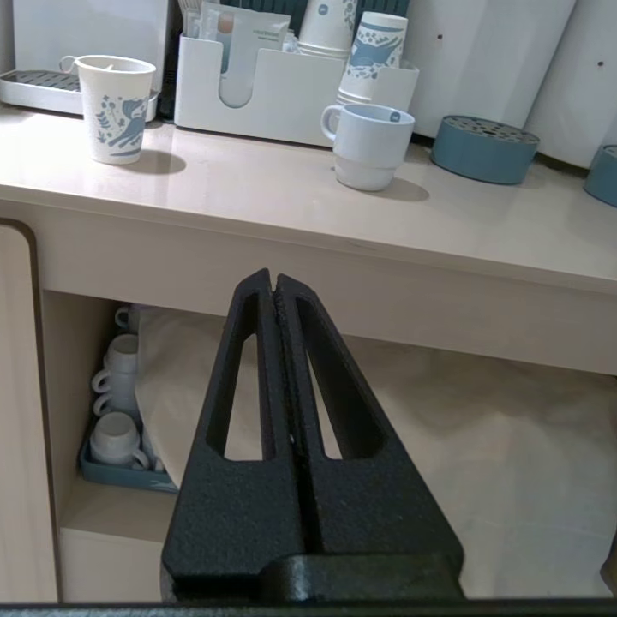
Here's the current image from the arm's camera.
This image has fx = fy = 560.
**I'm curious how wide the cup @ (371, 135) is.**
roughly 3.0 in

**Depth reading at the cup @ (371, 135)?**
roughly 21.6 in

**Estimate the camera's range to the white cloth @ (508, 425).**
roughly 29.1 in

